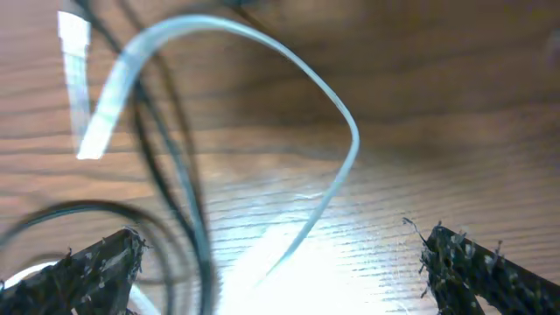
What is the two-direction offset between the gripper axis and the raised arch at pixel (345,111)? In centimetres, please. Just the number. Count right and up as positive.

3.6, 3.0

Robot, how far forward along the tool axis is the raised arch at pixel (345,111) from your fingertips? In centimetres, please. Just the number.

7.8

